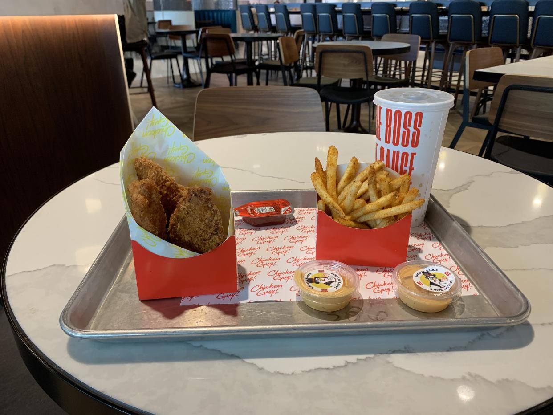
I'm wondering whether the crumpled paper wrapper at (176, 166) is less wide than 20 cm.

Yes

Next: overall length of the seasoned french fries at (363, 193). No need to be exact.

Around 13 cm

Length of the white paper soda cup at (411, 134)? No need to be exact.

Around 17 cm

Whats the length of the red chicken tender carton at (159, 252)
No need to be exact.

Around 20 cm

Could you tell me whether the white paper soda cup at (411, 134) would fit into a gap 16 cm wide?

Yes

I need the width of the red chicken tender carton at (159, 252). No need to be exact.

Around 11 cm

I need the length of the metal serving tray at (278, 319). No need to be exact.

Around 46 cm

